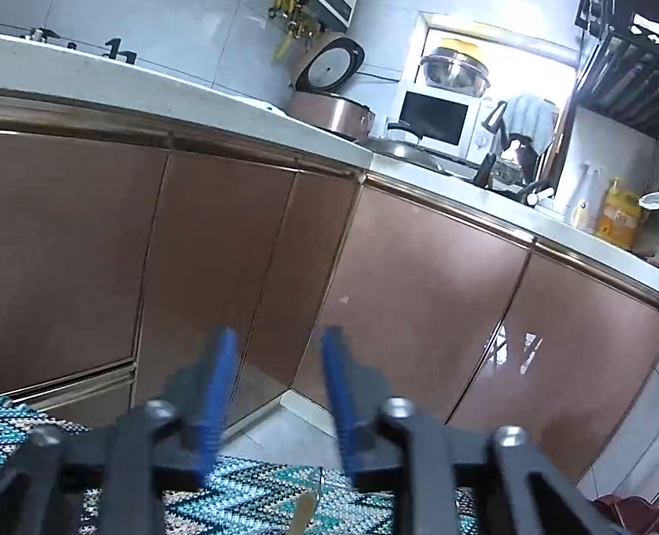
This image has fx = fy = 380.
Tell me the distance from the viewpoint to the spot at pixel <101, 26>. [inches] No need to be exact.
26 in
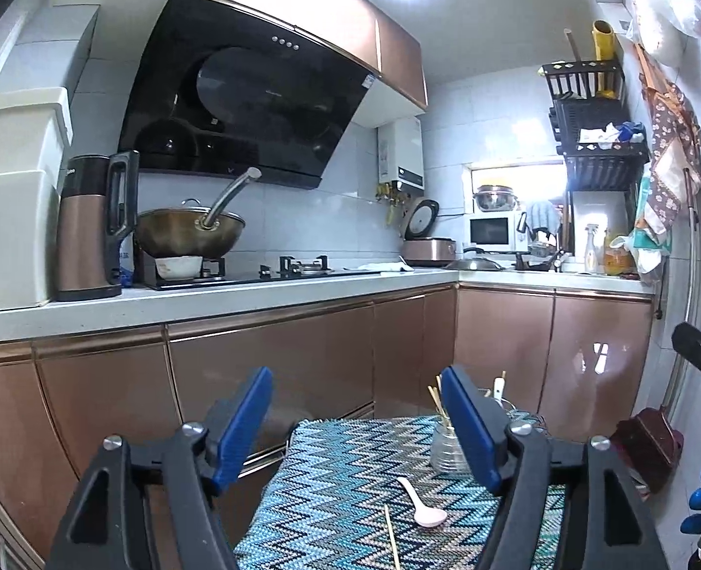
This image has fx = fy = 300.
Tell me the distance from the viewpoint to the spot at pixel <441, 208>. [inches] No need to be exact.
75 in
